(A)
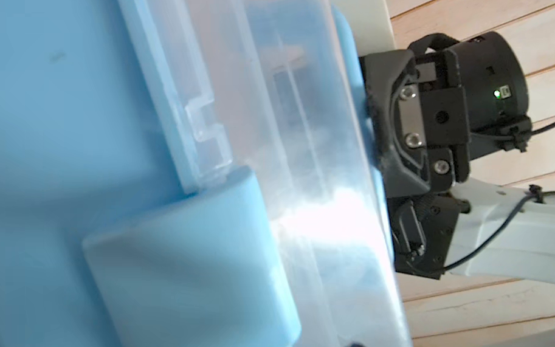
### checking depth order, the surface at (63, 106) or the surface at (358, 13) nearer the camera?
surface at (63, 106)

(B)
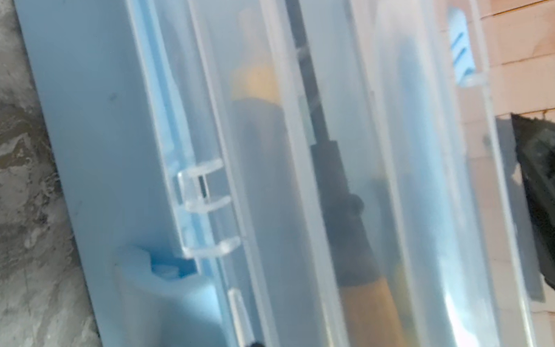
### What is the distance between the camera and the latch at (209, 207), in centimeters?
9.9

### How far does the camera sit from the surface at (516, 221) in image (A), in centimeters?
32.8

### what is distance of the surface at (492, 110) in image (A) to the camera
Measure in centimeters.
28.7

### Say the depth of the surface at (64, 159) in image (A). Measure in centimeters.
9.0

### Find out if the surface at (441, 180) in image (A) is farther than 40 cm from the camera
Nope

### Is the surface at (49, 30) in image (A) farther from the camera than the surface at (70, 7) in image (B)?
Nope

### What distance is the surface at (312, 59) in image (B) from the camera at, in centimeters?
9.6

